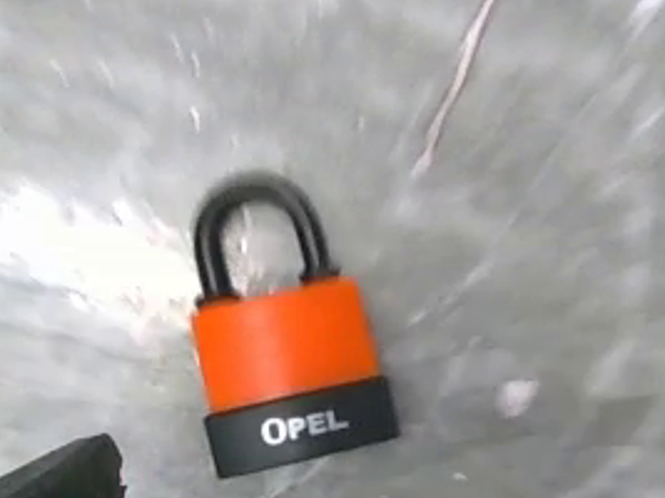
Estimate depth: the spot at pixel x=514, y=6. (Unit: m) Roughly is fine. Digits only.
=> 0.27
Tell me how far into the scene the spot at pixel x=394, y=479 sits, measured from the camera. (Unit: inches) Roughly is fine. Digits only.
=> 10
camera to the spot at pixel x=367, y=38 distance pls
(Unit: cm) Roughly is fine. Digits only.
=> 27
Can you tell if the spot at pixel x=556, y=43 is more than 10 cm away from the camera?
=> Yes.
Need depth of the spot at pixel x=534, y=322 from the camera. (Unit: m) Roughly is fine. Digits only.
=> 0.26
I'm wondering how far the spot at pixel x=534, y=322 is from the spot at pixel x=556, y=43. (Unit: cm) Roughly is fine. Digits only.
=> 8
